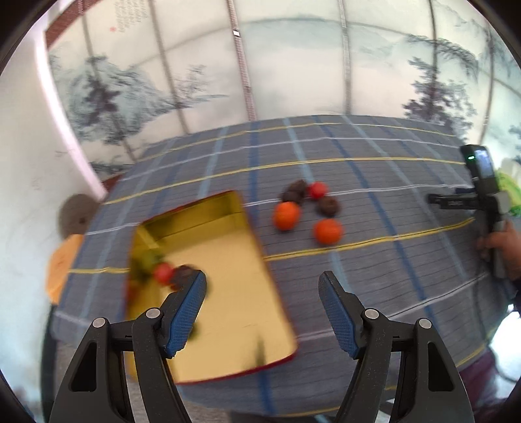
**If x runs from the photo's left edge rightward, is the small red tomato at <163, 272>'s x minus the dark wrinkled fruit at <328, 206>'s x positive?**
no

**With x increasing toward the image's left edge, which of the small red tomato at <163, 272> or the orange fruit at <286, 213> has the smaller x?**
the orange fruit

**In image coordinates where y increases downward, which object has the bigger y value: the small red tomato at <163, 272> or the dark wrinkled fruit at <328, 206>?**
the small red tomato

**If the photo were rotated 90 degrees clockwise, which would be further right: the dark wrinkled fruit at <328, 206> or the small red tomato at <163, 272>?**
the dark wrinkled fruit

